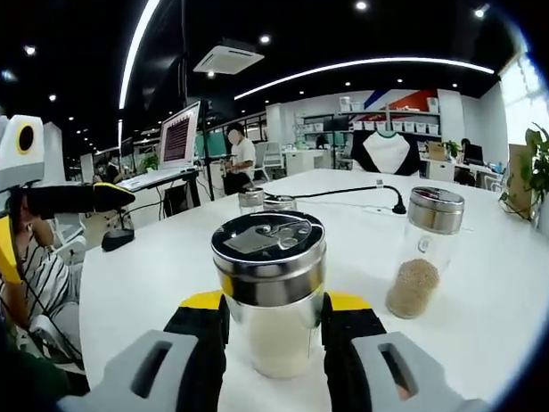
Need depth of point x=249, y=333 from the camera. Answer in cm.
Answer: 8.0
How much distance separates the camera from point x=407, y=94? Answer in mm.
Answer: 3293
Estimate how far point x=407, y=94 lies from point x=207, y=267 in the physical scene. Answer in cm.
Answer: 552.5
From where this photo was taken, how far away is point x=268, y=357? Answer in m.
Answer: 0.086
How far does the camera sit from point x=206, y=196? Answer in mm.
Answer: 2000
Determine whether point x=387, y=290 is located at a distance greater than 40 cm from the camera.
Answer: no
